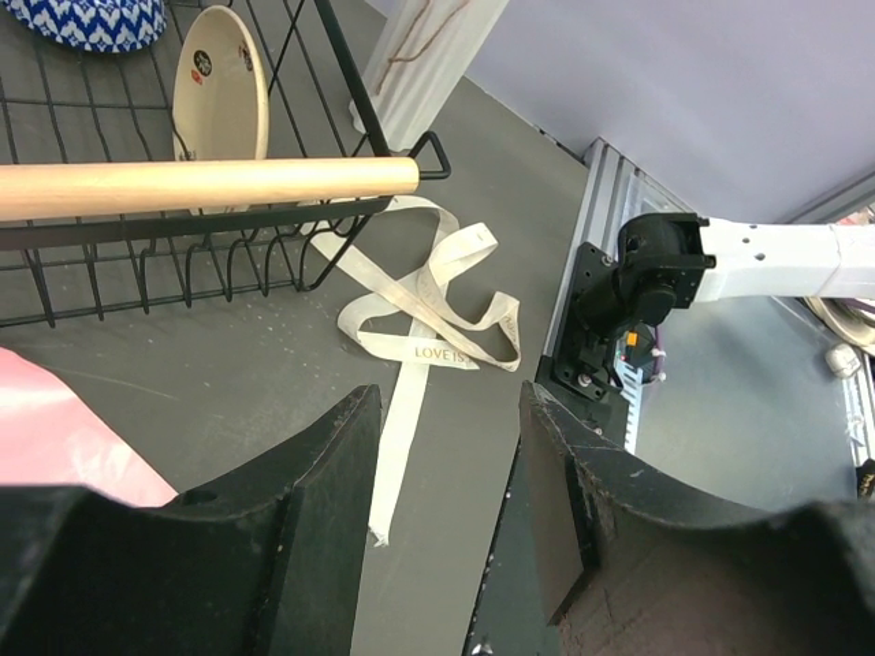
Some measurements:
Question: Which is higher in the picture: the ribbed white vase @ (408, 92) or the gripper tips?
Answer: the ribbed white vase @ (408, 92)

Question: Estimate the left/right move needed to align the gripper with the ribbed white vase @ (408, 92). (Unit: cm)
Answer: 3.8 centimeters left

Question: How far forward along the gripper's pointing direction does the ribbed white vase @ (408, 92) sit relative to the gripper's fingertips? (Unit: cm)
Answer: 39.7 centimeters

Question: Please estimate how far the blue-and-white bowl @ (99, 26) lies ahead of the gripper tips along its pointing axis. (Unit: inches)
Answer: 13.7 inches

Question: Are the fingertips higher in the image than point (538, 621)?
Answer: yes

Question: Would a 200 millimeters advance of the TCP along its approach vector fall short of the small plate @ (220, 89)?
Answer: yes

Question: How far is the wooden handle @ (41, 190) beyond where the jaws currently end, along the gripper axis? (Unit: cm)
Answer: 7.1 centimeters

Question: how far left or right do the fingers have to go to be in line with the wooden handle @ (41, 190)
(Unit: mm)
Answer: 141 millimeters left

